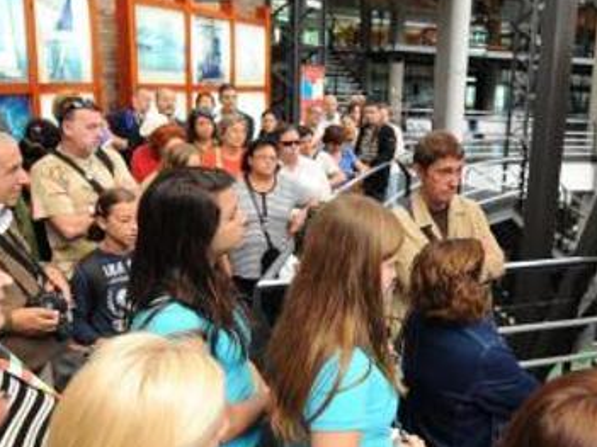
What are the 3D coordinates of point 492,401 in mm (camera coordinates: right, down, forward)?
(570, 517, 1741)

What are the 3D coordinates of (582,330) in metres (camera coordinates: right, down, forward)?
(1.89, 0.71, 3.85)

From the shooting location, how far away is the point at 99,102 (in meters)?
8.35

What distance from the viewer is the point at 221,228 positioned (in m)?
1.92

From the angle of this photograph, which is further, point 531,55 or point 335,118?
point 531,55

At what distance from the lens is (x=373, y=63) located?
2699cm

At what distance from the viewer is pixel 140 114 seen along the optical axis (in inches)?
317

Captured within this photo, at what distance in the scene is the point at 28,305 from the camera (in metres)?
2.59

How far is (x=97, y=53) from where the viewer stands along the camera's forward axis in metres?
8.20

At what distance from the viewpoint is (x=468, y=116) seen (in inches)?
850

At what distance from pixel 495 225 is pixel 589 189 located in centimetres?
932

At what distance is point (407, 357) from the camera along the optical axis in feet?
6.29

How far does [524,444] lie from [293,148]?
4014 millimetres

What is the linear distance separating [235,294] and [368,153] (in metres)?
6.39

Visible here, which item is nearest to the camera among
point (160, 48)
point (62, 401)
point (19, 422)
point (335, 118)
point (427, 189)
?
point (62, 401)

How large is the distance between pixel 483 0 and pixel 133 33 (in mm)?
23036

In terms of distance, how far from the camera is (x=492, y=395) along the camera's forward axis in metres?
1.73

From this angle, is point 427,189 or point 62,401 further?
point 427,189

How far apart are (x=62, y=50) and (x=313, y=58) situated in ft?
20.8

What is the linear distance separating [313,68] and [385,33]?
52.0 feet

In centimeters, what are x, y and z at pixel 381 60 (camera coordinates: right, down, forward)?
(381, -726, 2670)

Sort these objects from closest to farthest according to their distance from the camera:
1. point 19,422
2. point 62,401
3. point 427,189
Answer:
point 62,401
point 19,422
point 427,189

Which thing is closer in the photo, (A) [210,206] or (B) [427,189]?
(A) [210,206]
